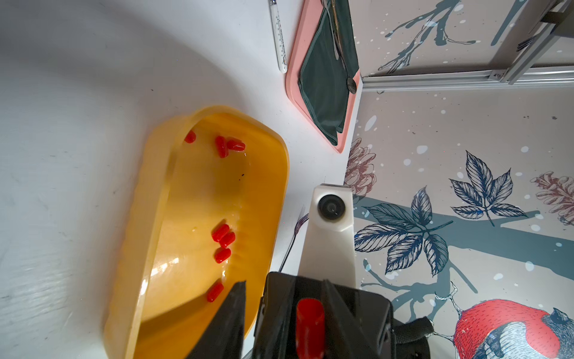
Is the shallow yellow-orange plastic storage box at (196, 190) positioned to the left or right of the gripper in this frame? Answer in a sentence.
To center on the shallow yellow-orange plastic storage box at (196, 190), the arm must translate left.
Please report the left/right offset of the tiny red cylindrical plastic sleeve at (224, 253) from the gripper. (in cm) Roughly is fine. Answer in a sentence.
I need to move sideways to line up with the tiny red cylindrical plastic sleeve at (224, 253), and the move is 8 centimetres to the left.
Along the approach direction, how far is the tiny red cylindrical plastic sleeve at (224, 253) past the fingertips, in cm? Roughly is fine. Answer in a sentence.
The axial distance from the jaws to the tiny red cylindrical plastic sleeve at (224, 253) is 14 centimetres.
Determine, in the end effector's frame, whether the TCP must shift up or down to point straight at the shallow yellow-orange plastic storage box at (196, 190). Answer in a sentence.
In the tool frame, the vertical direction toward the shallow yellow-orange plastic storage box at (196, 190) is down.
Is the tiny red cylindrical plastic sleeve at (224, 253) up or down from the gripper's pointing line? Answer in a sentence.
To aim directly at the tiny red cylindrical plastic sleeve at (224, 253), the end effector must shift, in its own frame, down.
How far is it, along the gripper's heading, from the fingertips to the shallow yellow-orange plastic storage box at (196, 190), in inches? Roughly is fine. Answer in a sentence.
For the fingertips to be even with the shallow yellow-orange plastic storage box at (196, 190), the arm must advance 5 inches.
